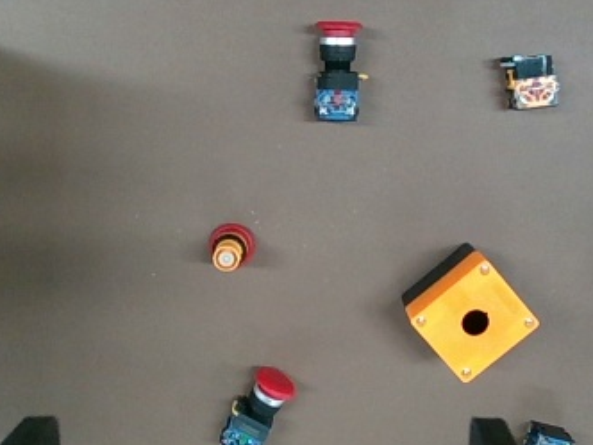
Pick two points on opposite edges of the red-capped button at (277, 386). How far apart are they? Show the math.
True size ≈ 3.7 cm
Edges: (259, 369), (290, 399)
Size in the image = √((290 − 259)² + (399 − 369)²) = 43 px
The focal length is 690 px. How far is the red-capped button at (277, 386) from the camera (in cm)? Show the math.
Depth = focal length × true size / size in the image = 690 × 3.7 / 43 = 59.4 cm
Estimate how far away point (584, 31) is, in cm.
56.8
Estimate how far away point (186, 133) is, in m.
0.575
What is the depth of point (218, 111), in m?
0.573
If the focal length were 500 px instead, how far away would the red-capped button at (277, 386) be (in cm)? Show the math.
Depth = focal length × true size / size in the image = 500 × 3.7 / 43 = 43.0 cm
